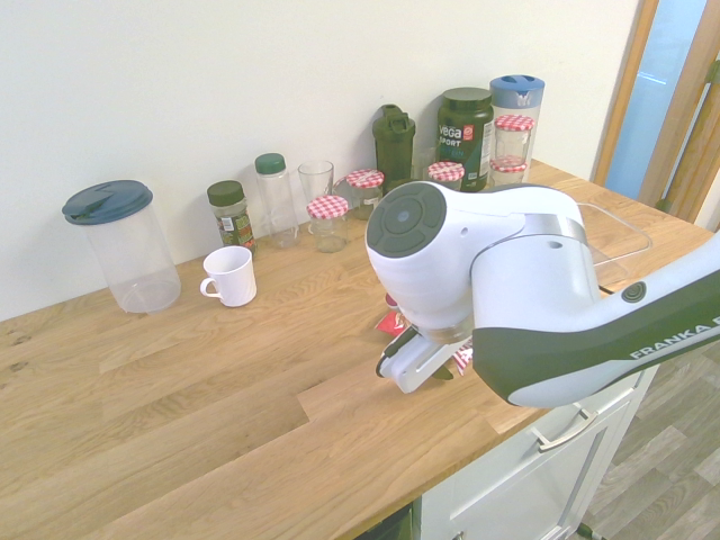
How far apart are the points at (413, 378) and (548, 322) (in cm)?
23.9
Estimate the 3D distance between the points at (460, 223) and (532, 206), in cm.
6.1
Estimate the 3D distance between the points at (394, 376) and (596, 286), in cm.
23.6
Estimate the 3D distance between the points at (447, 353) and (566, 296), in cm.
23.3
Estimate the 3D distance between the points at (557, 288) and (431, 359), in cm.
22.2
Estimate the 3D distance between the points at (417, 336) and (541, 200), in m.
0.202
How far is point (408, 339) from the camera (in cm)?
46.8
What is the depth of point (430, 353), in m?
0.496
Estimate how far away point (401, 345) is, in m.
0.468
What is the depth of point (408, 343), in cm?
47.7
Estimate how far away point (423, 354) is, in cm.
47.9
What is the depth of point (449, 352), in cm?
51.9
